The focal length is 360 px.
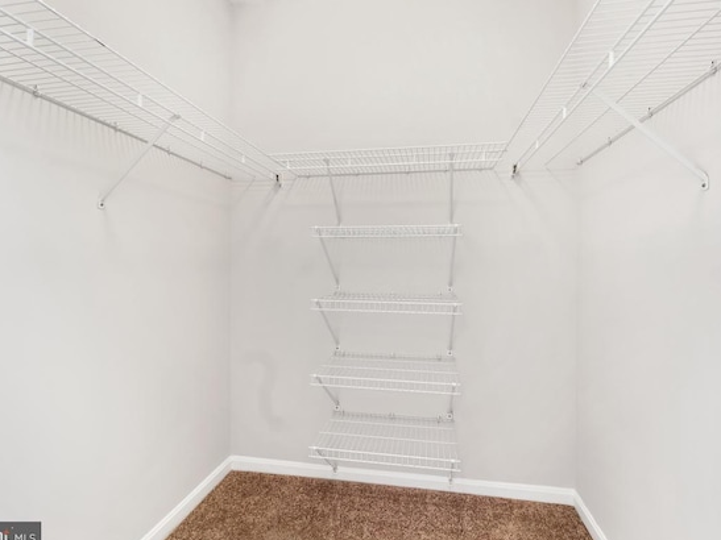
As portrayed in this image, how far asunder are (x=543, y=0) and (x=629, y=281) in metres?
1.52

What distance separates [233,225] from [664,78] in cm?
208

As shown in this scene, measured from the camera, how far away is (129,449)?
149 centimetres

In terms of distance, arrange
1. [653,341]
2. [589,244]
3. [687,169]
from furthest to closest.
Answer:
[589,244] → [653,341] → [687,169]

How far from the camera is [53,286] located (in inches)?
46.7

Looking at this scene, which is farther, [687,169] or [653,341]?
[653,341]

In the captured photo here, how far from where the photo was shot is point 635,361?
131cm

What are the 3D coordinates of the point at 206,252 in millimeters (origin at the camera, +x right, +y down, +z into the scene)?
(-840, -97, 1986)

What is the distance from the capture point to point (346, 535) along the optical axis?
1.66 meters

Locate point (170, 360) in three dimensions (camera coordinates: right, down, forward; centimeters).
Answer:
(-89, 43, 171)

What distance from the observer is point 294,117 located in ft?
6.95

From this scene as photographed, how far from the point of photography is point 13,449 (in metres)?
1.08

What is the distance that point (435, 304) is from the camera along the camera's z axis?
1885 mm

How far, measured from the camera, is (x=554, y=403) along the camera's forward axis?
1853mm

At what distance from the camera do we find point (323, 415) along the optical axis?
6.90 ft

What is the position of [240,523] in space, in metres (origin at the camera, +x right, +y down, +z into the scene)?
(-0.58, 1.22, 1.74)

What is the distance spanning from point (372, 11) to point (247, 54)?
78 cm

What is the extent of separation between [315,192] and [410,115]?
2.25ft

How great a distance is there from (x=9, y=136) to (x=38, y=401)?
799 millimetres

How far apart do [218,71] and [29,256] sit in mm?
1466

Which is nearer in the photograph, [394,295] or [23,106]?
[23,106]

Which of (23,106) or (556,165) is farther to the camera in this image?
(556,165)

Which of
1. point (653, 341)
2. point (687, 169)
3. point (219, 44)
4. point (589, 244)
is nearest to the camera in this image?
point (687, 169)
